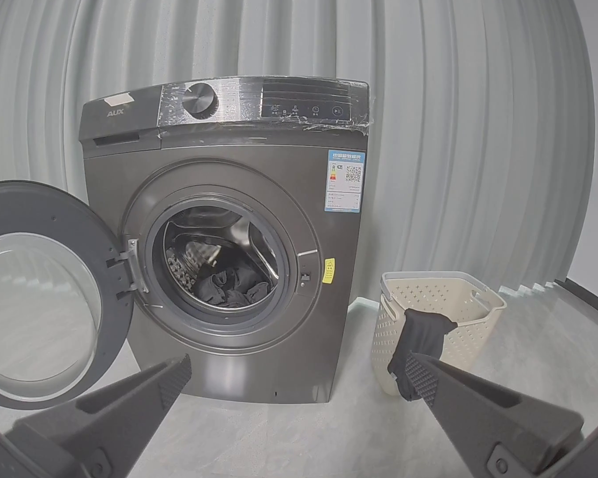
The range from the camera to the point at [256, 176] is 0.401m.
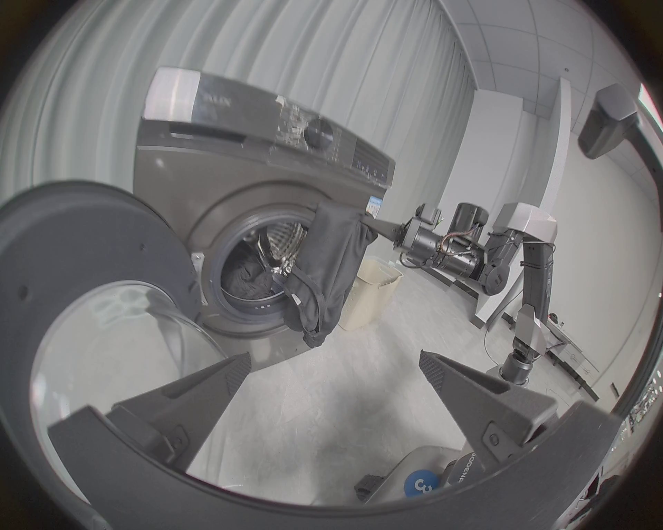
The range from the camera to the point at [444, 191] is 2.091m.
